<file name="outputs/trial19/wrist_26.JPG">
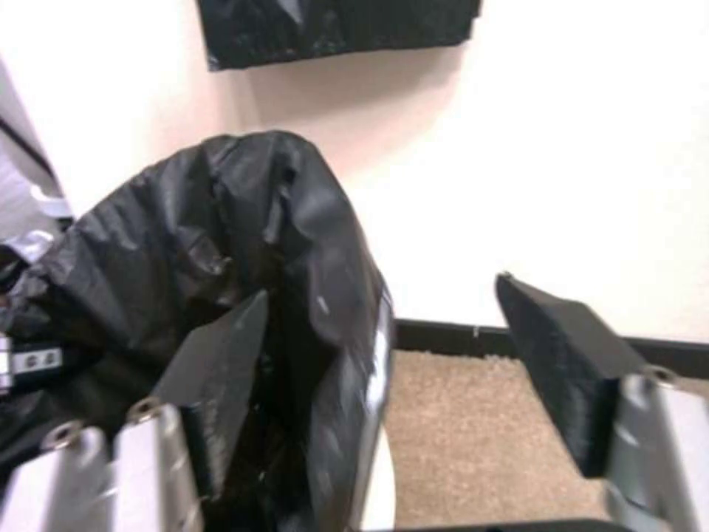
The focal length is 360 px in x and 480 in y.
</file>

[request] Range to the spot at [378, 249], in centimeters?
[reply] I'd estimate 62.6cm.
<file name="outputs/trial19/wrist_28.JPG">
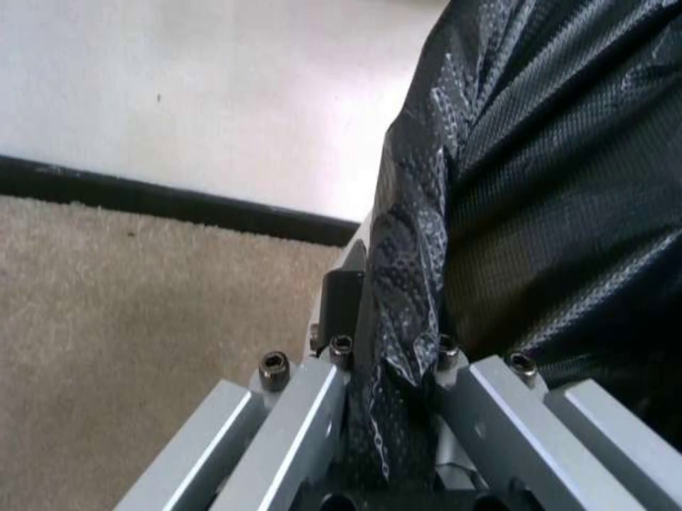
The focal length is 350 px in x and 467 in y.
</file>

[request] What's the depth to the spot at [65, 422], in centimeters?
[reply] Its depth is about 39.0cm.
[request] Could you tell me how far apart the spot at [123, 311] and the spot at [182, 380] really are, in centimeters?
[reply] My estimate is 10.8cm.
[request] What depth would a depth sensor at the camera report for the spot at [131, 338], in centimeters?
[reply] 45.5cm.
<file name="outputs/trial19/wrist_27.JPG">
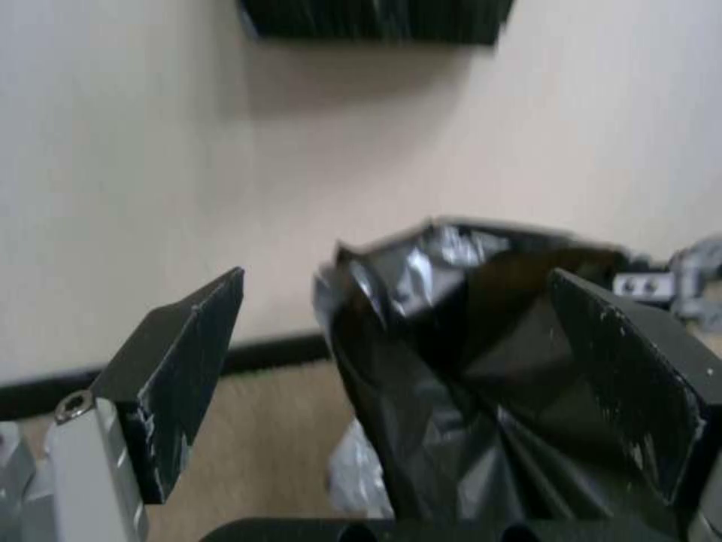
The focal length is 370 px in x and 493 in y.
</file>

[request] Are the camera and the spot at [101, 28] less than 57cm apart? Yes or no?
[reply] Yes.
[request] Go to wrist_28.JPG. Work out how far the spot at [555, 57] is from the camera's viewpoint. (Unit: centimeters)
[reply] Maybe 12.4cm.
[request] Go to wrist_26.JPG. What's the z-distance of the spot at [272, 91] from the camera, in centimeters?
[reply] It's about 52.8cm away.
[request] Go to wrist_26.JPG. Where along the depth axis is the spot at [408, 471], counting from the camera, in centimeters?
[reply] Roughly 54.6cm.
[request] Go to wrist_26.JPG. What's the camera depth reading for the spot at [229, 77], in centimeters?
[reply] Roughly 52.8cm from the viewpoint.
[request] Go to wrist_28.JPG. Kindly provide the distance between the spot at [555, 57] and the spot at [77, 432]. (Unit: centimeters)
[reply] It comes to 50.7cm.
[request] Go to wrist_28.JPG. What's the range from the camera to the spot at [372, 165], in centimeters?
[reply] Approximately 55.8cm.
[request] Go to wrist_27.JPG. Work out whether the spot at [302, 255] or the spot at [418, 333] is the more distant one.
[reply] The spot at [302, 255] is farther.
